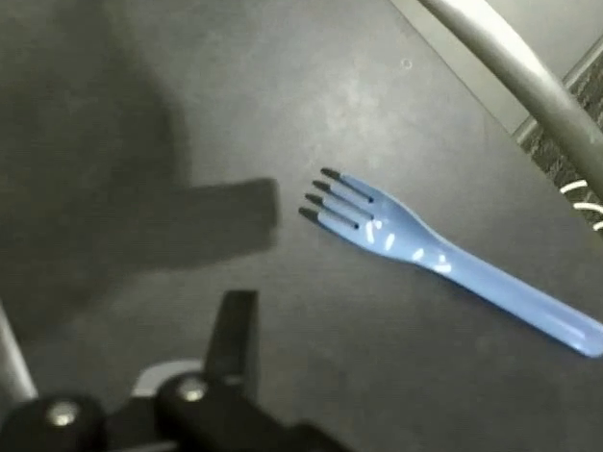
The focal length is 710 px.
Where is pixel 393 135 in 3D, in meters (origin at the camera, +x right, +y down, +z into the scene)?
(0.041, -0.040, 0.313)

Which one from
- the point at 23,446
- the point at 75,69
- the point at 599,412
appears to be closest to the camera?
the point at 23,446

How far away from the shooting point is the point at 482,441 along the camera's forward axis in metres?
0.345

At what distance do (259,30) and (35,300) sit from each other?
0.472 feet

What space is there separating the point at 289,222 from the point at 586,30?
1092mm

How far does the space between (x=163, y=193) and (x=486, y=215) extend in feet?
0.488

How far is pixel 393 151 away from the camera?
315mm

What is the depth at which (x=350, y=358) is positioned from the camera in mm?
324

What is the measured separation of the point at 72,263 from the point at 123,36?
9.4 centimetres

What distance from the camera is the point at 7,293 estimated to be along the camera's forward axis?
0.946ft

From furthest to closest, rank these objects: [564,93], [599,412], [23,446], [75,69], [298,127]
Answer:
[564,93] → [599,412] → [298,127] → [75,69] → [23,446]

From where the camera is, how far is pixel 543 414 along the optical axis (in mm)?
351

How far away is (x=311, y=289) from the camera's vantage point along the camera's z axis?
1.034 ft

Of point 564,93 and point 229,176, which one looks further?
point 564,93

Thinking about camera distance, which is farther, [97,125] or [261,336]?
[261,336]

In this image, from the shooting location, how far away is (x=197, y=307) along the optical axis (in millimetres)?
305

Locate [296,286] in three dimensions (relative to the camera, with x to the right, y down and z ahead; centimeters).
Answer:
(-0.2, 2.7, 31.4)

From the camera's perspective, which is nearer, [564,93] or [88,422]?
[88,422]

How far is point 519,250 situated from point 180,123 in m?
0.170

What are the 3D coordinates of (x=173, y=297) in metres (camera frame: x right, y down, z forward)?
(-0.054, 0.031, 0.303)

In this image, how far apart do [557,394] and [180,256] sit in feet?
0.660

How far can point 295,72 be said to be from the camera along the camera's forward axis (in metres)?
0.300

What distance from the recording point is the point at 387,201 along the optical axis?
31.7 cm
